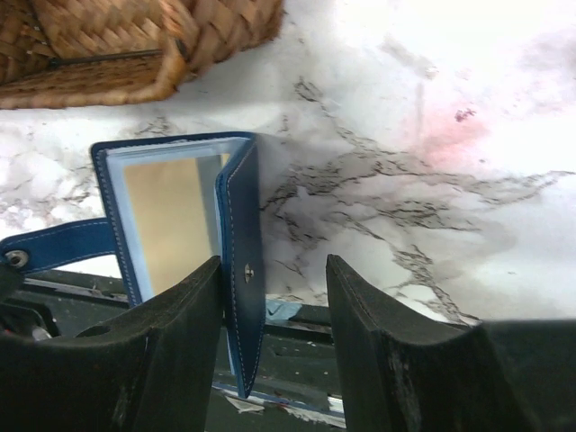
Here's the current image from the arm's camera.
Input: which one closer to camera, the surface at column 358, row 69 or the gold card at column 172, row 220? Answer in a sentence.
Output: Of the surface at column 358, row 69 and the gold card at column 172, row 220, the shallower in depth is the surface at column 358, row 69.
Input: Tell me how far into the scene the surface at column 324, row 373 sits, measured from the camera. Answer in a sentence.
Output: The depth of the surface at column 324, row 373 is 23.7 centimetres.
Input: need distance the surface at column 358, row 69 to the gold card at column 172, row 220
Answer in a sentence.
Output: The real-world distance between the surface at column 358, row 69 and the gold card at column 172, row 220 is approximately 11.6 centimetres.
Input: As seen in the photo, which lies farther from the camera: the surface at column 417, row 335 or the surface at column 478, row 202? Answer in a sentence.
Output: Checking the surface at column 417, row 335 against the surface at column 478, row 202, the farther from the camera turns out to be the surface at column 478, row 202.
